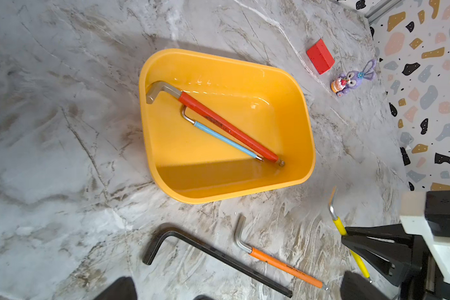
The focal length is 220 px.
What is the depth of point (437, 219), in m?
0.189
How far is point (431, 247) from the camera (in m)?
0.208
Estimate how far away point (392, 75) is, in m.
0.682
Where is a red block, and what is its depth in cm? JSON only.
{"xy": [320, 56], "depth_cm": 45.5}
